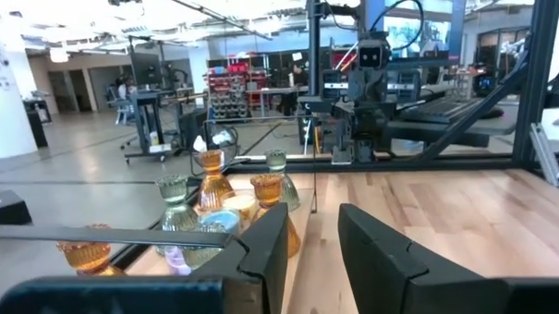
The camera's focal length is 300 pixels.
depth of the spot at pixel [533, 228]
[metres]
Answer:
About 0.37m
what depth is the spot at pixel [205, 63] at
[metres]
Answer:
About 3.73m
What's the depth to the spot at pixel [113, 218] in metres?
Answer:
About 2.07m
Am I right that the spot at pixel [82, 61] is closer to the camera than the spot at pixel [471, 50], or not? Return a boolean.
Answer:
False
